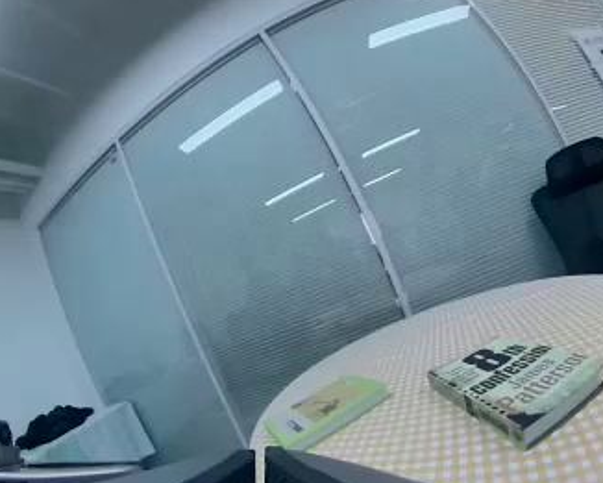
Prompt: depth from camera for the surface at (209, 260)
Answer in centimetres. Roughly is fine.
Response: I'd say 143 cm.

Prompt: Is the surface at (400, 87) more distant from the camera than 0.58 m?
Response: Yes

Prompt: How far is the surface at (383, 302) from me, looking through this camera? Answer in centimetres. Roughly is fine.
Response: Around 126 cm.

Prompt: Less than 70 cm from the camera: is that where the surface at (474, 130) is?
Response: No

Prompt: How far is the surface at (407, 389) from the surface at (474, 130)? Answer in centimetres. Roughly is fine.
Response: Best guess: 123 cm.

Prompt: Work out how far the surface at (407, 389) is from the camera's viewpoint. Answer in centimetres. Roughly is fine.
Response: Somewhere near 49 cm.

